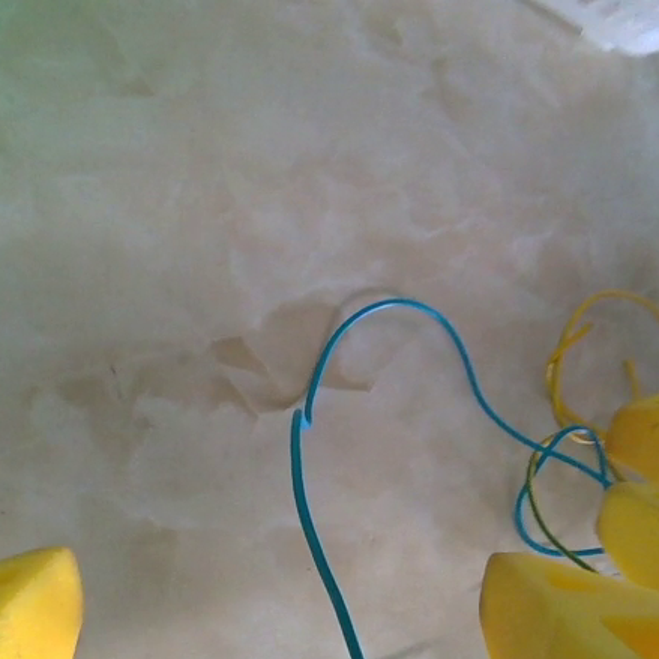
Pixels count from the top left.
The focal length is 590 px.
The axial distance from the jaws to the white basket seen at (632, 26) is 167 millimeters.
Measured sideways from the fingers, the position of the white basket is 122 millimeters right.
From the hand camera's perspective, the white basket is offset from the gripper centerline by 89 millimeters up.
